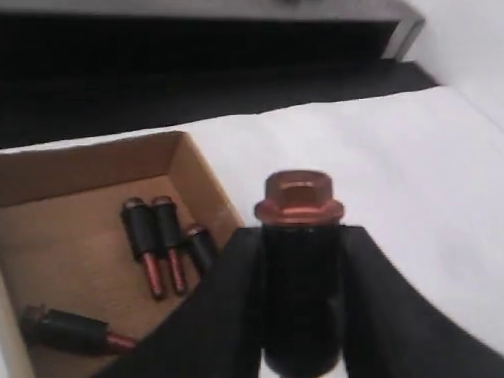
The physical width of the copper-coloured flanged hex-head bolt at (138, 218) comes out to 16 mm.
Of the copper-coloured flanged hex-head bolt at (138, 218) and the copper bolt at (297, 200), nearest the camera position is the copper bolt.
